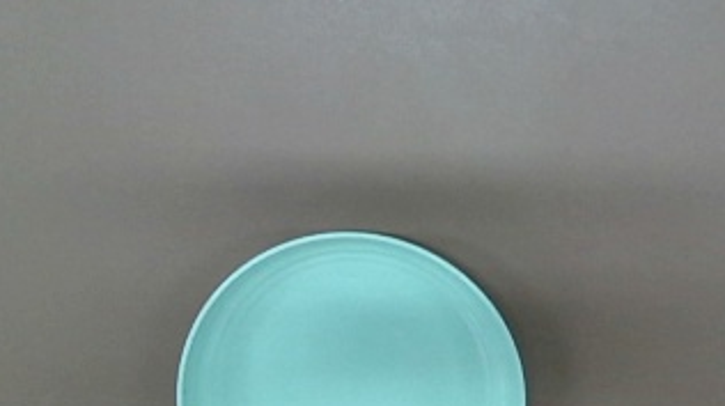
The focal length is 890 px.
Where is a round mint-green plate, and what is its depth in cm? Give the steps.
Position in the image: (352, 375)
Edges: (177, 399), (524, 399)
Size in pixels = 524 - 177 = 347 px
True size ≈ 19.7 cm
Distance from the camera = focal length × true size / size in pixels = 890 × 19.7 / 347 = 50.5 cm
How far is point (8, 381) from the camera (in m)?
0.532
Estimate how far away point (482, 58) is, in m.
0.506
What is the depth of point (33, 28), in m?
0.509
